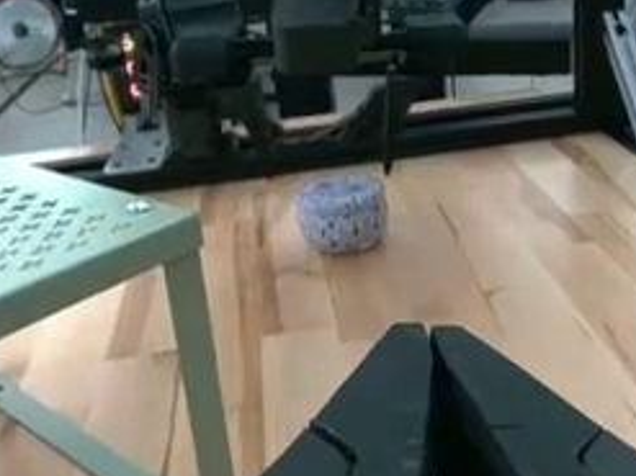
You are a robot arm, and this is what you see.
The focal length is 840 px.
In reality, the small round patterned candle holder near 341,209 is 60 mm wide.
